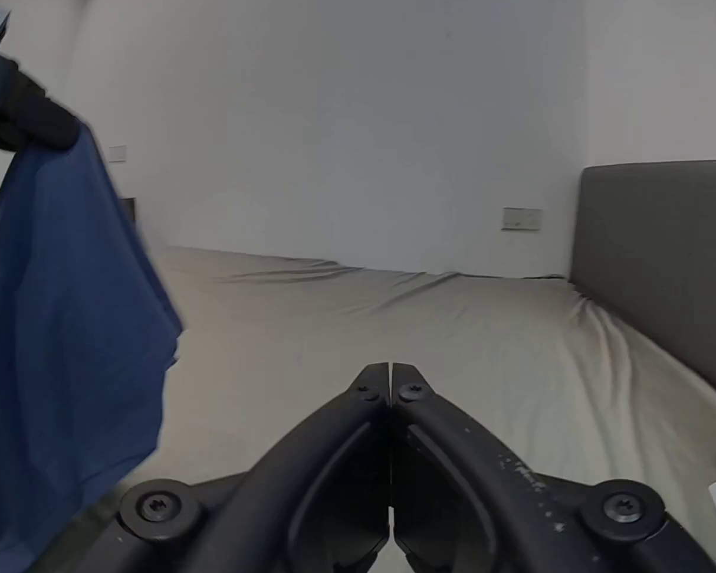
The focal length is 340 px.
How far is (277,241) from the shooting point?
1521 mm

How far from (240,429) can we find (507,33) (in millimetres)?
1631

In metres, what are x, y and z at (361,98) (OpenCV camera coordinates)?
(-0.001, -0.785, 1.259)

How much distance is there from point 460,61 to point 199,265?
1.414m

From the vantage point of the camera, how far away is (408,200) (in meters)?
1.356

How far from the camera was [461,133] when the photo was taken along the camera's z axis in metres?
1.228

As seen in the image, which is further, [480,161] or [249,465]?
[480,161]

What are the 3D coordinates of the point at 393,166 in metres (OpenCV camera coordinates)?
(0.142, -0.496, 1.324)

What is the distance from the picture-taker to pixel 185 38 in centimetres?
129.8

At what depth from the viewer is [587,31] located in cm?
93.6

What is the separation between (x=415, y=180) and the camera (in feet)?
4.347

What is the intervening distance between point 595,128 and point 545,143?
0.242m

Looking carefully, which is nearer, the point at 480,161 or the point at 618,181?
the point at 618,181

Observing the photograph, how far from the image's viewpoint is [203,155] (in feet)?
4.809

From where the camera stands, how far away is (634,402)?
1.624 feet

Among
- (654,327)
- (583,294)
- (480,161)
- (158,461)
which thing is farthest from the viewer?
(480,161)

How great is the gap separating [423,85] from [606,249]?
979mm

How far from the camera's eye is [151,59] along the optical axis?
53.73 inches

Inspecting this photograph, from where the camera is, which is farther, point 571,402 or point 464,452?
point 571,402

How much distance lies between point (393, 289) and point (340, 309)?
0.861ft

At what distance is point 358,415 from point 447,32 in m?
1.538

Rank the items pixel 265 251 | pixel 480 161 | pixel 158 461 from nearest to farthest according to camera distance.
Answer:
pixel 158 461
pixel 480 161
pixel 265 251

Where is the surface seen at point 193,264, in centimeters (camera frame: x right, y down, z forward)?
(-71.6, -7.2, 136.0)
